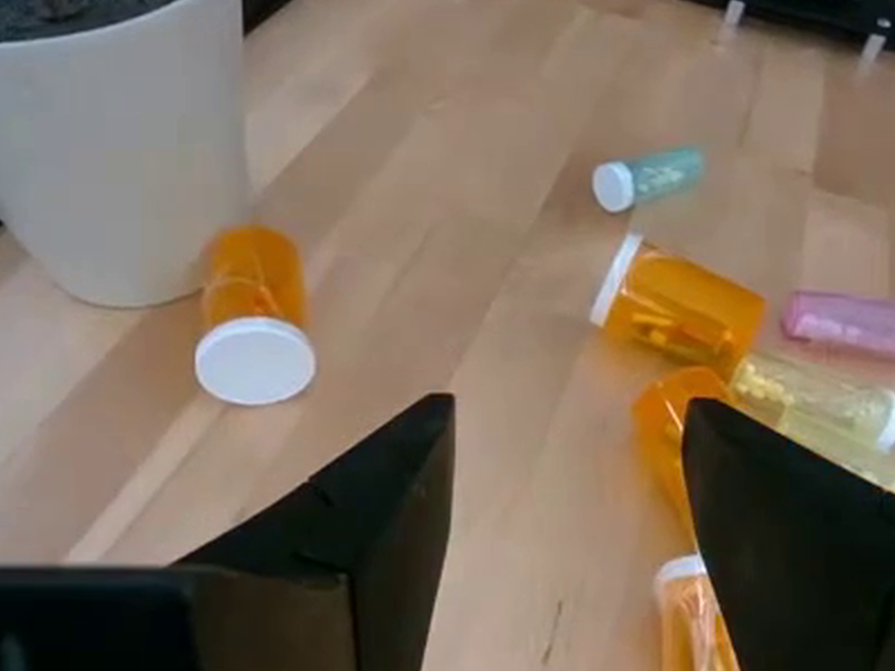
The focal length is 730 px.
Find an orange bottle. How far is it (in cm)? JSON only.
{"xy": [254, 348], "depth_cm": 28.1}
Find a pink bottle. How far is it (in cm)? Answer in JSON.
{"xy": [882, 326], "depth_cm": 33.8}
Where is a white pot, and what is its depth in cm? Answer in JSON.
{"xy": [84, 122], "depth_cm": 24.7}
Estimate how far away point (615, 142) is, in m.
0.45
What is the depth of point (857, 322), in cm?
34.1
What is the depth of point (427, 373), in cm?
32.2
